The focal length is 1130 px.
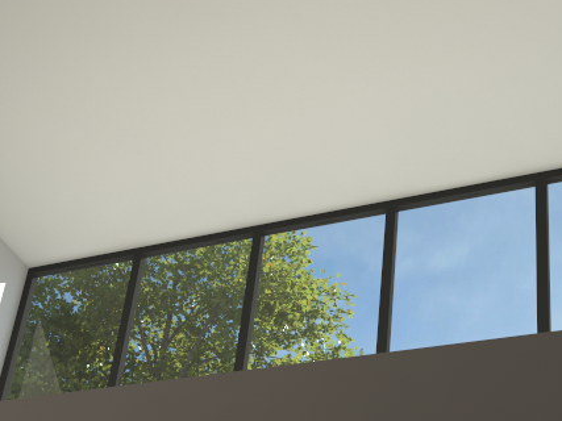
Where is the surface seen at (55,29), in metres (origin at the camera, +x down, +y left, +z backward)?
(-0.95, 1.20, -6.16)

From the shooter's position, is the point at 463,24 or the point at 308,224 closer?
the point at 463,24

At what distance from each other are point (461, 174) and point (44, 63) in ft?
8.03

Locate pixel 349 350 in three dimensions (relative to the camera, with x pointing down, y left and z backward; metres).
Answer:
(0.79, -0.39, -6.42)

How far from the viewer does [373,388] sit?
3.36m

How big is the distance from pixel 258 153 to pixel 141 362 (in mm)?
1471

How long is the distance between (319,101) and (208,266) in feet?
4.70

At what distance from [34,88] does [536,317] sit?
3.04m

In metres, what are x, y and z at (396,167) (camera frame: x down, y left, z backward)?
(-0.23, -0.66, -6.76)

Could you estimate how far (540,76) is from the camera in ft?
20.1

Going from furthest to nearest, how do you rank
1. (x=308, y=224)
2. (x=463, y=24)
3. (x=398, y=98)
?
(x=308, y=224) → (x=398, y=98) → (x=463, y=24)

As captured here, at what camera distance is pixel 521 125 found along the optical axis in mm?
6408

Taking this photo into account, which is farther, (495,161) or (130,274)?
(130,274)

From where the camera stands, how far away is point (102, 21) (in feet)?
20.0

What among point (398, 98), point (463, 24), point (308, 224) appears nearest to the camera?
point (463, 24)

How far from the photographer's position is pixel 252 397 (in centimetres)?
351

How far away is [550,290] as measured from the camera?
20.2 ft

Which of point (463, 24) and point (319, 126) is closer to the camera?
point (463, 24)

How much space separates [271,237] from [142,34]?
167 centimetres

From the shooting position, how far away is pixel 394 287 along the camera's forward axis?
6583 mm

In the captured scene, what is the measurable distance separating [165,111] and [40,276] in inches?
75.5

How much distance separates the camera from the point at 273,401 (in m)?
3.47

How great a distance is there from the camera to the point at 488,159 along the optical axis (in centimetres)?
664
